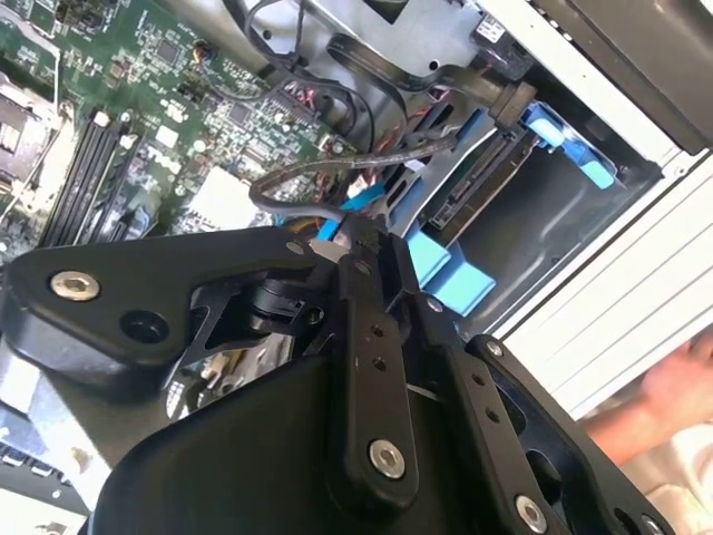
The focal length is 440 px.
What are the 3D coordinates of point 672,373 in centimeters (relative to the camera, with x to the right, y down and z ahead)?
(41.3, 14.0, 56.9)

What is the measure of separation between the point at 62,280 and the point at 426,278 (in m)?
0.17

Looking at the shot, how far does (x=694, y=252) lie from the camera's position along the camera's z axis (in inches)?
15.43

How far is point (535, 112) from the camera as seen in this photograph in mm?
184

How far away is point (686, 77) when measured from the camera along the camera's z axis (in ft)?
0.53

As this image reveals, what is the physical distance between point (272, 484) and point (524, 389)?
68 mm

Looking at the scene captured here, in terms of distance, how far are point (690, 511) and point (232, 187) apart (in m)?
0.64

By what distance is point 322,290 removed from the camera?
0.368 ft

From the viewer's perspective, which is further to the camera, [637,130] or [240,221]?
[240,221]

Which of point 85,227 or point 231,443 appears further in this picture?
point 85,227

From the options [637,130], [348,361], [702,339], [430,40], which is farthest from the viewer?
[702,339]

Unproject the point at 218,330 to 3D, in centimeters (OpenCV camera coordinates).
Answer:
(-3.2, 1.5, 10.2)

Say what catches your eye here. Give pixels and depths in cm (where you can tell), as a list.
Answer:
- disk (479, 190): 20.5 cm
- black wire (261, 191)

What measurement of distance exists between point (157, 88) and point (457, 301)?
250 mm

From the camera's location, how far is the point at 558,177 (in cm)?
25.5

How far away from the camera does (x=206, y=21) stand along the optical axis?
294 mm

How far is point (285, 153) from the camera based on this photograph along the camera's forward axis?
32.6 centimetres

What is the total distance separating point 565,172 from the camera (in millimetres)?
252
